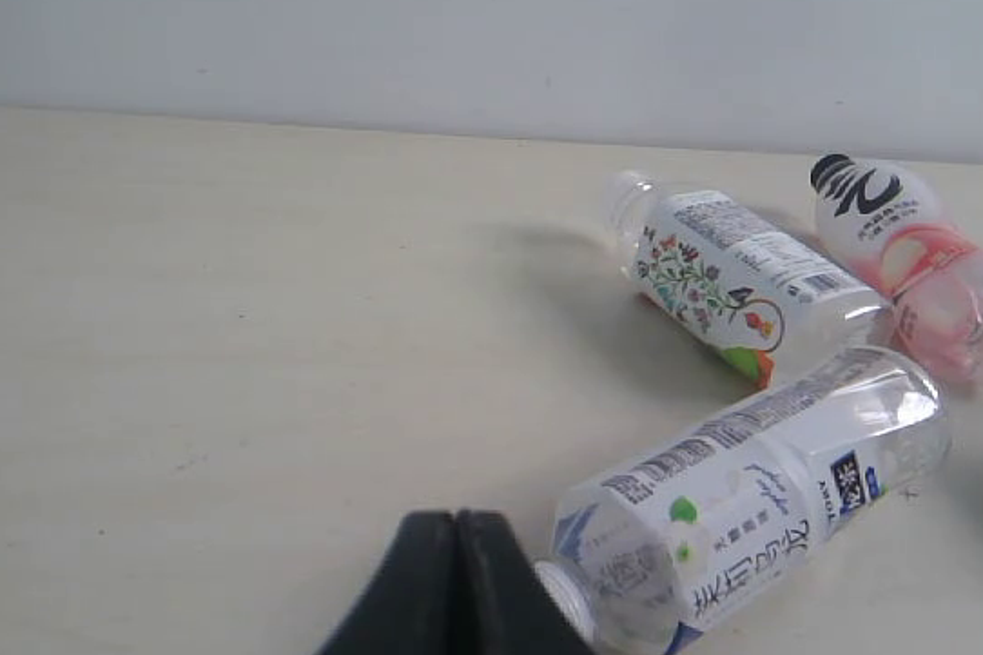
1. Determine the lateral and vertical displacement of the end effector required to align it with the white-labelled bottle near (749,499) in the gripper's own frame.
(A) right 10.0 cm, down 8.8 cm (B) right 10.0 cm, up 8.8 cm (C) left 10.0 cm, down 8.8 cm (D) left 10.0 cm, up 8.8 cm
(A)
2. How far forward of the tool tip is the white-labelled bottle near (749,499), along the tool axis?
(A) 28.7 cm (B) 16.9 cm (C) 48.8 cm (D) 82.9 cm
(B)
